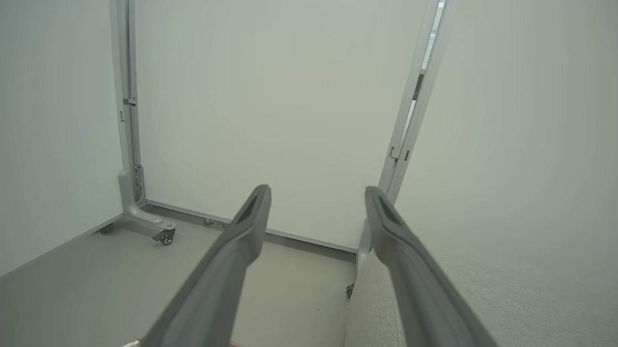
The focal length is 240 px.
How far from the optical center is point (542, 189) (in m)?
0.757

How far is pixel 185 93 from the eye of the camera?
2.813ft

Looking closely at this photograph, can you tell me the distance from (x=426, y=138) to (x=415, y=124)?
0.059m

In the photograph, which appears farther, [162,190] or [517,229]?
[162,190]

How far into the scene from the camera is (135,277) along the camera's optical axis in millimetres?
737

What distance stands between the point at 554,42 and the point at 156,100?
1307 mm

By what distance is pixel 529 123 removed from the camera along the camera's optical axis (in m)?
0.709

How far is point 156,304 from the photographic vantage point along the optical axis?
662 mm

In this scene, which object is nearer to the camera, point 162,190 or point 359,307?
point 359,307

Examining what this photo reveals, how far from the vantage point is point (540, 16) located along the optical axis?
626 millimetres

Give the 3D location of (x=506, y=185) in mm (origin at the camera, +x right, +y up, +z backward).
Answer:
(662, -44, -774)

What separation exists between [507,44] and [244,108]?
83.9 cm

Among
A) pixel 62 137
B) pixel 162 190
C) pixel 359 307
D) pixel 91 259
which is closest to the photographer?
pixel 359 307

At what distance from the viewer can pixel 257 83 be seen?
81.0cm

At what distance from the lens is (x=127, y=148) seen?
85.7 centimetres

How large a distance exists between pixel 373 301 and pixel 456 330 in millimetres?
432

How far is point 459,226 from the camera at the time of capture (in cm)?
84.1

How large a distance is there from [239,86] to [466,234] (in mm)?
966

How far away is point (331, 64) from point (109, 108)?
0.740 meters

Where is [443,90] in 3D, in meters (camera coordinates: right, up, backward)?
(0.420, 0.256, -0.727)

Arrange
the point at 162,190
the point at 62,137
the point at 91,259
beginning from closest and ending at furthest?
1. the point at 62,137
2. the point at 91,259
3. the point at 162,190

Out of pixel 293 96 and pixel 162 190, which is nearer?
pixel 293 96

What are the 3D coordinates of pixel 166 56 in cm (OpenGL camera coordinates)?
(-50.3, 41.3, -82.6)
